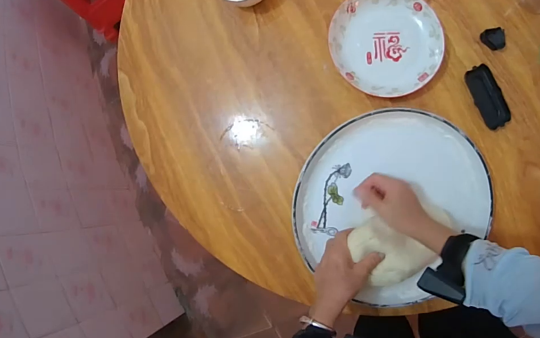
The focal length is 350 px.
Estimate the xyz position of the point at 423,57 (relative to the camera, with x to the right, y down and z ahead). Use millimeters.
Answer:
(270, -188, 550)

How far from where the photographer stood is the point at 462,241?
40.4 cm

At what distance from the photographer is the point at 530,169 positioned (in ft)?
1.701

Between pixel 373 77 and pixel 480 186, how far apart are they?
0.267 m

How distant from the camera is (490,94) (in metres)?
0.516

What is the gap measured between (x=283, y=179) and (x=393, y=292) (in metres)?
0.284

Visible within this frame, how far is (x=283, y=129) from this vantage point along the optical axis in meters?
0.618

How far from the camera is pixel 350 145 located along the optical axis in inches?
22.70

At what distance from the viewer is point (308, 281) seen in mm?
618

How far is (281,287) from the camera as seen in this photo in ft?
2.065

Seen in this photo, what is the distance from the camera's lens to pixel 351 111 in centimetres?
59.3

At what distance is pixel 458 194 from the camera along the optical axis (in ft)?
1.760

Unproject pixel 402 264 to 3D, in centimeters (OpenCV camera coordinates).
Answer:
(19.7, 15.2, 49.7)

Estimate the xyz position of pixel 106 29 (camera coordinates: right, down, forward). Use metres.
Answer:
(-0.870, -0.689, 1.584)

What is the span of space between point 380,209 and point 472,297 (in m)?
0.188

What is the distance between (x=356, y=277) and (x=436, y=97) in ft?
1.106

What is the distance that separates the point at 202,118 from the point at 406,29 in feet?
1.364

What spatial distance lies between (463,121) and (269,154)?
1.162 feet
